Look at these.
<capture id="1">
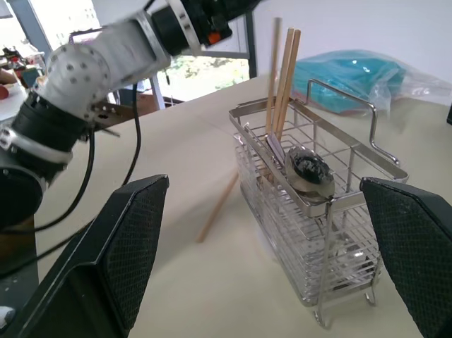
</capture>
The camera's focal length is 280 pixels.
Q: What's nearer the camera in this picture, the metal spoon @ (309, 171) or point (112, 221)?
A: point (112, 221)
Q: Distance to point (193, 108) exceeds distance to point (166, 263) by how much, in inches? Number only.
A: 16
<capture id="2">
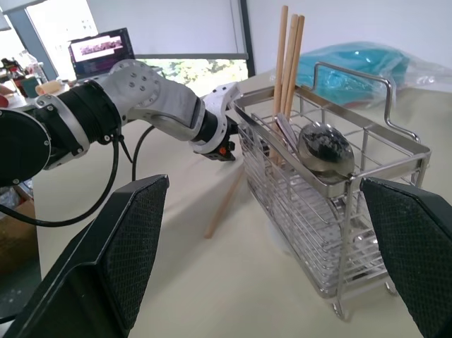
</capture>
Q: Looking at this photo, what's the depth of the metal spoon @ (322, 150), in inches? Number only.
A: 7
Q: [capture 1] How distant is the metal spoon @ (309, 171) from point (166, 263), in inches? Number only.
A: 9
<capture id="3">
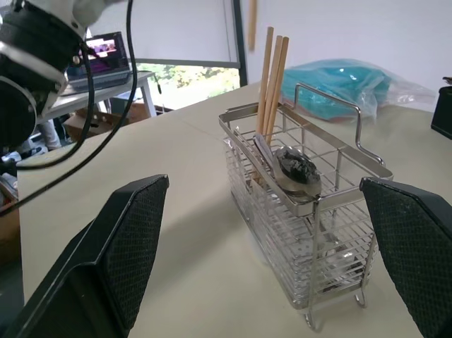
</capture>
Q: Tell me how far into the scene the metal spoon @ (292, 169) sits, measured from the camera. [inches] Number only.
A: 8
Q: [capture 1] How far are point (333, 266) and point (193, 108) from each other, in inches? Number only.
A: 23
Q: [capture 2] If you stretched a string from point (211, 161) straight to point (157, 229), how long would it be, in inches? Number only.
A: 16
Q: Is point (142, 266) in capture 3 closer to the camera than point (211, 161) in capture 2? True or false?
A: True.
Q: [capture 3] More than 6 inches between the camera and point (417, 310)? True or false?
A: False.
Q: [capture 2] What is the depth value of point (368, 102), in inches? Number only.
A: 22
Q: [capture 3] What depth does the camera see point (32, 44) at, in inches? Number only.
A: 9
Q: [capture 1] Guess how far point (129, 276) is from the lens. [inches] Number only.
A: 3
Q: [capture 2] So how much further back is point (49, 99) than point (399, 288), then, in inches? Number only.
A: 7
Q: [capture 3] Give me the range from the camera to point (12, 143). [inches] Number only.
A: 9
